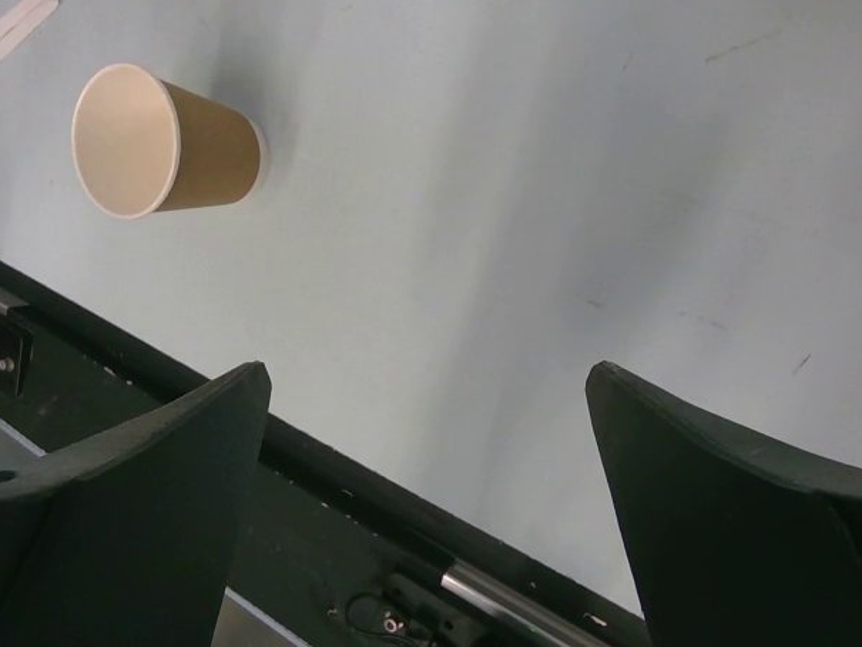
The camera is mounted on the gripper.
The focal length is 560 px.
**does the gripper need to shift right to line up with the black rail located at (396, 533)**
no

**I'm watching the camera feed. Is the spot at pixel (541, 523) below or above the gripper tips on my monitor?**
below

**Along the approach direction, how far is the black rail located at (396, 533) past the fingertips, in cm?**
4.1

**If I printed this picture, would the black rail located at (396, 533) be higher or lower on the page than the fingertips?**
lower

